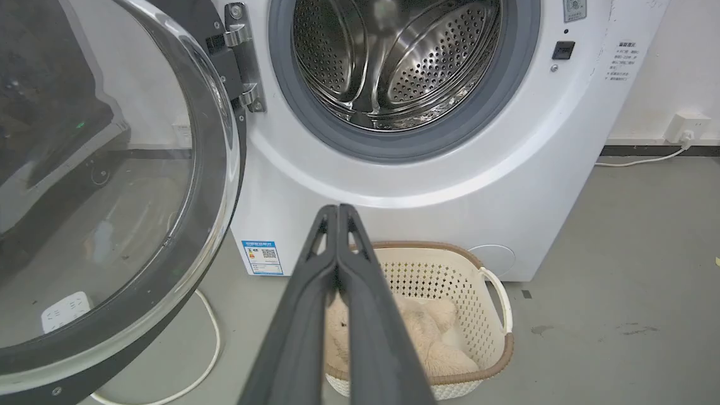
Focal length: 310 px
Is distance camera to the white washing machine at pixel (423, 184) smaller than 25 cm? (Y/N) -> N.
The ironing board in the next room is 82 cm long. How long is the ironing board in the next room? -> 82 cm
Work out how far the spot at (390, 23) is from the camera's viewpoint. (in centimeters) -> It's roughly 70.1 cm from the lens.
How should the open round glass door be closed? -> Swing it gently on its hinge
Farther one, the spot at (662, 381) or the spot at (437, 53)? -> The spot at (437, 53) is farther.
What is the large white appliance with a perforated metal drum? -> A washing machine
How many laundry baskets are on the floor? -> One
